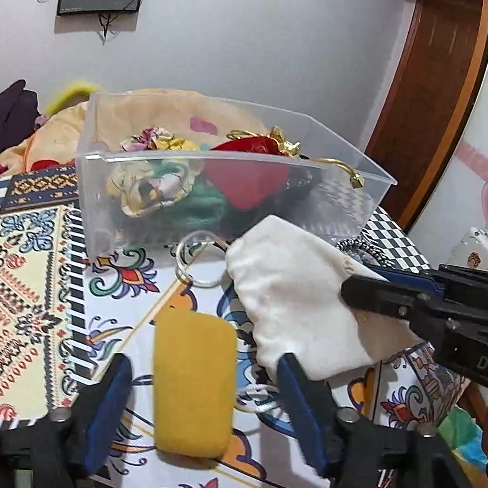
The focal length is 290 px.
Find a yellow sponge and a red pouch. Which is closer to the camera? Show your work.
Yellow sponge: at (194, 381), depth ≈ 11.1 cm
Red pouch: at (252, 172), depth ≈ 16.6 cm
Compare the depths: 11.1 < 16.6
Answer: yellow sponge
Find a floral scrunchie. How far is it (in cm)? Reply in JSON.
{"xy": [159, 142], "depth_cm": 19.9}
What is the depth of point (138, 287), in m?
0.175
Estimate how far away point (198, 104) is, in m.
0.256
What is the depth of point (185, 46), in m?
1.119
